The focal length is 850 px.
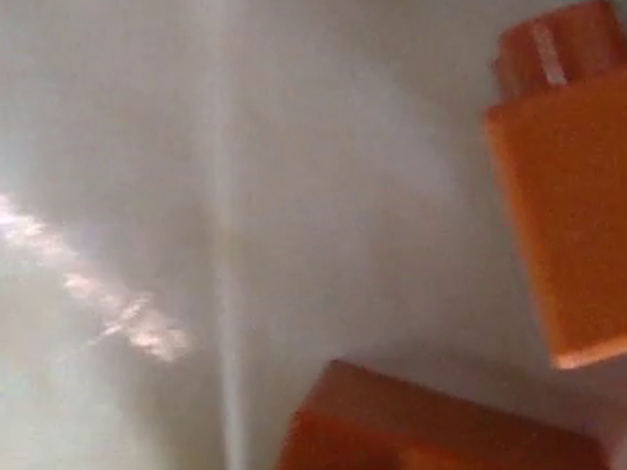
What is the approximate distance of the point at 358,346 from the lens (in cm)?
9.2

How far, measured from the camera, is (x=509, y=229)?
89 millimetres

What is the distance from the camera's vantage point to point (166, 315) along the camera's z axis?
0.315ft

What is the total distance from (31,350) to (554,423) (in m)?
0.059

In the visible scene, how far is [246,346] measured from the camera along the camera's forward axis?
0.310ft

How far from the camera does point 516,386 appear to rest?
90 millimetres

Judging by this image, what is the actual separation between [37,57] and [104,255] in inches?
0.90

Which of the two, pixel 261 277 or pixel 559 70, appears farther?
pixel 261 277

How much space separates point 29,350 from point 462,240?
0.165ft

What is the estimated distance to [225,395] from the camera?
9.6 centimetres

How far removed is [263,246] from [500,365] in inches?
1.13

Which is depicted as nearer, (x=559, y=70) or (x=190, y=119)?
(x=559, y=70)

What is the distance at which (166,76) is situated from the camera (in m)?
0.094

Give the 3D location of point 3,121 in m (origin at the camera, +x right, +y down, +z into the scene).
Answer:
(-0.034, -0.012, 0.097)

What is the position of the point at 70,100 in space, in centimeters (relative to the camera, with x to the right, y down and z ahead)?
(-2.6, -1.5, 9.6)

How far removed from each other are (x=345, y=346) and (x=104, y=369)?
0.090 ft

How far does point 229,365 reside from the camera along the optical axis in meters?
0.095

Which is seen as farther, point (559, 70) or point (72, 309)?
point (72, 309)

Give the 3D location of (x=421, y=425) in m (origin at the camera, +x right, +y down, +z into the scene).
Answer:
(0.010, 0.017, 0.077)

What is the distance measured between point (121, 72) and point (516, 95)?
4.8 cm

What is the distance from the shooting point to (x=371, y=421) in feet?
0.243
